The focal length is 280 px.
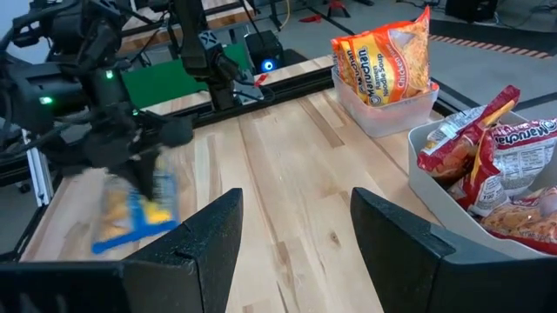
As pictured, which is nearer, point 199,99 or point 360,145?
point 360,145

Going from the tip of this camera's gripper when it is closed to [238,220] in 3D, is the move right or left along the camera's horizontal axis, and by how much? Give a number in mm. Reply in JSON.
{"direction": "left", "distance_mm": 24}

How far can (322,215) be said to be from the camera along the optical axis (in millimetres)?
385

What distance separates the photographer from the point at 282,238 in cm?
36.8

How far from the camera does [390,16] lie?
3.77 meters

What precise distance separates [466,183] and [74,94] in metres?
0.46

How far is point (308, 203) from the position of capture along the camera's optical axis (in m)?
0.41

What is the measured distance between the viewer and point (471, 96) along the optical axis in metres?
2.05

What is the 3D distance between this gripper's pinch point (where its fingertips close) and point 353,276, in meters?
0.25

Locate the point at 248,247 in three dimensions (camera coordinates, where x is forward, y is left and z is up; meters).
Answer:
(0.368, 0.037, -0.118)

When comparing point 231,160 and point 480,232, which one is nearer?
point 480,232

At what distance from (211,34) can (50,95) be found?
1.015ft

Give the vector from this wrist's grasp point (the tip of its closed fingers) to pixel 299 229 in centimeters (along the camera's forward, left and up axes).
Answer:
(26.5, -1.9, -7.8)

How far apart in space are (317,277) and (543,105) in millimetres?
2286

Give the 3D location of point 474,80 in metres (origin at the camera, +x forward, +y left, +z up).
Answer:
(2.201, -1.543, 0.593)

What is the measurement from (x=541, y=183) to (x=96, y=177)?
27.32 inches

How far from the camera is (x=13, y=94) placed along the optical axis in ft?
0.99

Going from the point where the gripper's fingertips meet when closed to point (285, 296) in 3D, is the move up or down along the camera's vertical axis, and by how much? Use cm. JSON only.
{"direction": "down", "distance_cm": 13.5}

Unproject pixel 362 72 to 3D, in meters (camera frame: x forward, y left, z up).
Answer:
(0.455, -0.136, 0.134)

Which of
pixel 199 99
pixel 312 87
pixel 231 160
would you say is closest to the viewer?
pixel 231 160

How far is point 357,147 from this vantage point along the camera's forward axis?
48.0 cm

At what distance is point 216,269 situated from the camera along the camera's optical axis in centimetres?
7.2

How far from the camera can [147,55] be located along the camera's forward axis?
1646mm

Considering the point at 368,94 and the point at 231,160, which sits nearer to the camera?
the point at 368,94

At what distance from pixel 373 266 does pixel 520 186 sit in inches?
13.01

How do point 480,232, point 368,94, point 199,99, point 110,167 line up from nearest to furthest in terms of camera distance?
point 480,232
point 110,167
point 368,94
point 199,99

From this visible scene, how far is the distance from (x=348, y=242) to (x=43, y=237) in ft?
1.54
